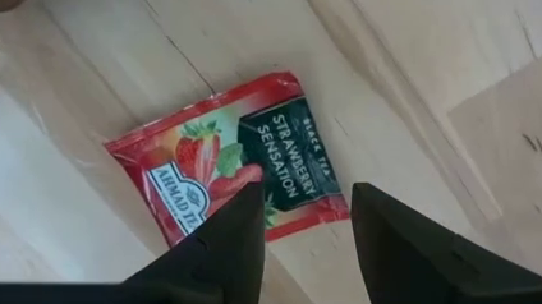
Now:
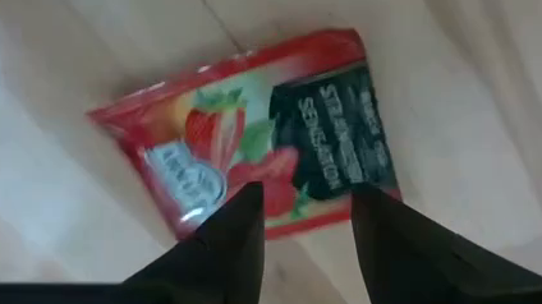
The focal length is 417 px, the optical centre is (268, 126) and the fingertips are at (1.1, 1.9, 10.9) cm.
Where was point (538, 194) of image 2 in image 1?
[455, 197]
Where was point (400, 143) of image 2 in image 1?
[338, 157]
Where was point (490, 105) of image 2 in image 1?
[401, 125]
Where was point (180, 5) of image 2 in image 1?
[171, 62]
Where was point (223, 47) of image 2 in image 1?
[201, 91]
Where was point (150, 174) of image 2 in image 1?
[149, 192]
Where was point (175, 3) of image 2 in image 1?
[167, 61]
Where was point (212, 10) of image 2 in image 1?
[192, 64]
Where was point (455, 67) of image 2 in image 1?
[369, 96]
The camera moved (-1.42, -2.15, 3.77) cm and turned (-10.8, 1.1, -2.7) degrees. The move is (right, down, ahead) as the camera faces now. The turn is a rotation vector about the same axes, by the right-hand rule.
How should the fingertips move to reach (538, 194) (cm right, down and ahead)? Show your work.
In image 1: (455, 197)
Lens distortion: small
Corrected for the turn = (455, 197) rotated by (10.8, -1.1, 2.7) degrees = (441, 126)
Disparity in x = 441 - 538 = -97 px
Pixels from centre = 441 - 268 = 173 px
Depth = (focal length * move right - pixels from centre * move ahead) / disparity = (417 * (-1.42) - 173 * 3.77) / (-97) = (-592.14 - 652.21) / (-97) = -1244.35 / (-97) = 12.8 cm
Right of the camera = (x - centre x) * depth / focal length = (538 - 268) * 12.8 / 417 = 8.3 cm
Down from the camera = (y - centre y) * depth / focal length = (194 - 126) * 12.8 / 417 = 2.1 cm
From the fingertips = (right, down, depth) - fingertips = (8.3, 2.1, 12.8) - (1.1, 1.9, 10.9) = (7.2, 0.2, 1.9) cm
Is that point where the fingertips would close? no
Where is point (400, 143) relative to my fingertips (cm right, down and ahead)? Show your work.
In image 1: (338, 157)
Lens distortion: small
Corrected for the turn = (338, 157) rotated by (10.8, -1.1, 2.7) degrees = (330, 81)
Disparity in x = 330 - 400 = -70 px
Pixels from centre = 330 - 268 = 62 px
Depth = (focal length * move right - pixels from centre * move ahead) / disparity = (417 * (-1.42) - 62 * 3.77) / (-70) = (-592.14 - 233.74) / (-70) = -825.88 / (-70) = 11.8 cm
Right of the camera = (x - centre x) * depth / focal length = (400 - 268) * 11.8 / 417 = 3.7 cm
Down from the camera = (y - centre y) * depth / focal length = (143 - 126) * 11.8 / 417 = 0.5 cm
From the fingertips = (right, down, depth) - fingertips = (3.7, 0.5, 11.8) - (1.1, 1.9, 10.9) = (2.6, -1.4, 0.9) cm
Is that point where the fingertips would close? maybe
